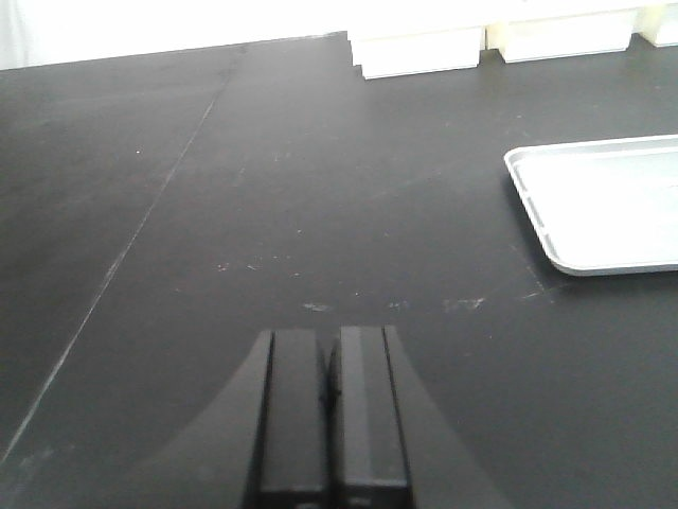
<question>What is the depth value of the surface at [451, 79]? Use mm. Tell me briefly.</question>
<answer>It's 576 mm away.</answer>
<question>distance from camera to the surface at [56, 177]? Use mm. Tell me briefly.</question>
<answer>Roughly 508 mm.</answer>
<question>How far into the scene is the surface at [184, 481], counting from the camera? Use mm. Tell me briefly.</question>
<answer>It's about 68 mm away.</answer>
